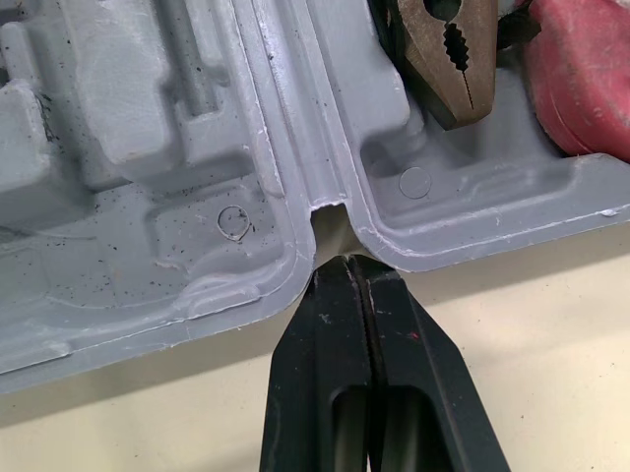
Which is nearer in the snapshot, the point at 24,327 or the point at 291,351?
the point at 291,351

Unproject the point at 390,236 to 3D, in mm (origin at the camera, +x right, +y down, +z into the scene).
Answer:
(16, 0, 82)

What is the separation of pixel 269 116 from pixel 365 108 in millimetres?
21

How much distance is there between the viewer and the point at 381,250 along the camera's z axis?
0.263ft

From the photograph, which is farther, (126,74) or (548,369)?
(548,369)

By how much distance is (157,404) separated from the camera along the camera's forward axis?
113 millimetres

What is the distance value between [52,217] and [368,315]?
8.4 centimetres

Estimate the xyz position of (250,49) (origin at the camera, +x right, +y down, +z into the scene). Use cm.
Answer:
(-1.4, -4.0, 8.1)

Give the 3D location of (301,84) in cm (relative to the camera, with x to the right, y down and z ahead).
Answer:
(-0.3, -3.3, 8.2)

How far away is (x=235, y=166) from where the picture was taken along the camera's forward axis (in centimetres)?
9.5

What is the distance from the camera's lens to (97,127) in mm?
83

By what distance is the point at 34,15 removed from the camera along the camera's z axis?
92 millimetres

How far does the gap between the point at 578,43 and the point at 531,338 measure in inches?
3.06

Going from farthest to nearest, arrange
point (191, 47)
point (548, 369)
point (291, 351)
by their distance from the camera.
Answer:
point (548, 369) → point (191, 47) → point (291, 351)

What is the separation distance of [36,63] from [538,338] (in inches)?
5.92

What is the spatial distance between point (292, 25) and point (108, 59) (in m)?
0.041

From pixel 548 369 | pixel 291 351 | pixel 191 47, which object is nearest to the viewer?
pixel 291 351

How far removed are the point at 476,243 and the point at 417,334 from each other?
2.8 cm

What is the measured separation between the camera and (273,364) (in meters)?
0.064

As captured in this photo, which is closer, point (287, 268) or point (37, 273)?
point (287, 268)

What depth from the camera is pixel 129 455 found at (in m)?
0.113

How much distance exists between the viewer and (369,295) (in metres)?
0.074

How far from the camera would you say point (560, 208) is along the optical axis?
82 mm
